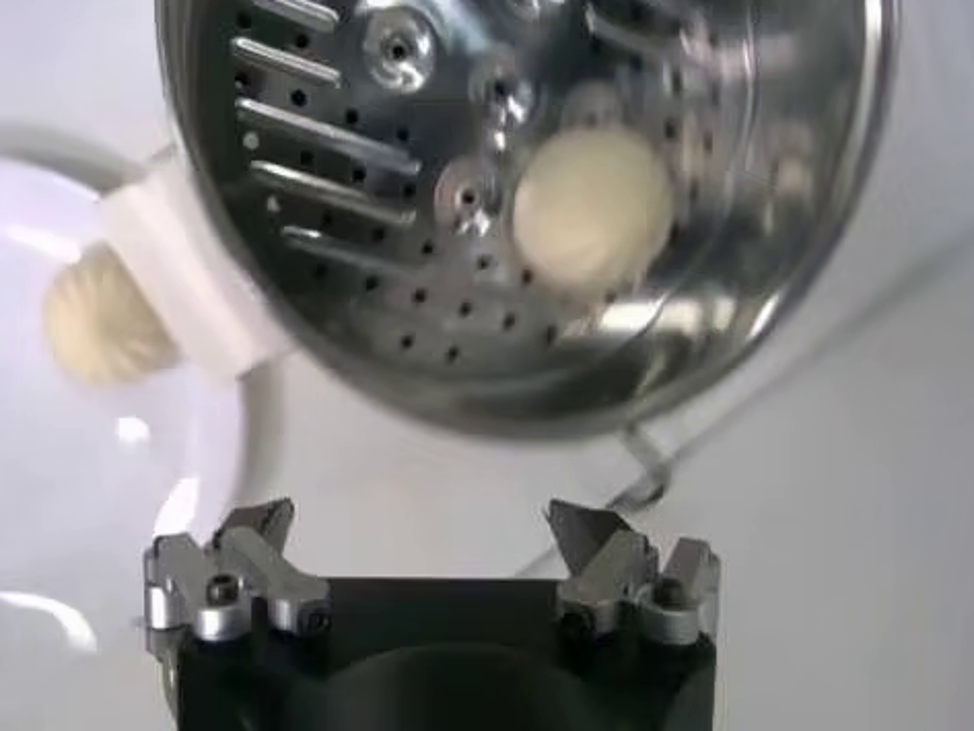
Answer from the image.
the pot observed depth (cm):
31.4
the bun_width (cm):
7.2
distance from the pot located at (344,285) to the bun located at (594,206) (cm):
11.7
